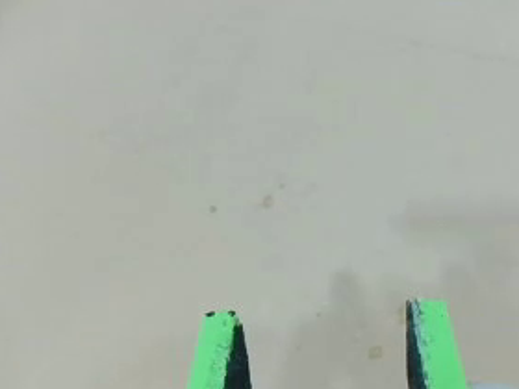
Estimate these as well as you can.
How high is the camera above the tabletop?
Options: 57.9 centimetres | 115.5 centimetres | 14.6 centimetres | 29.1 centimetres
29.1 centimetres
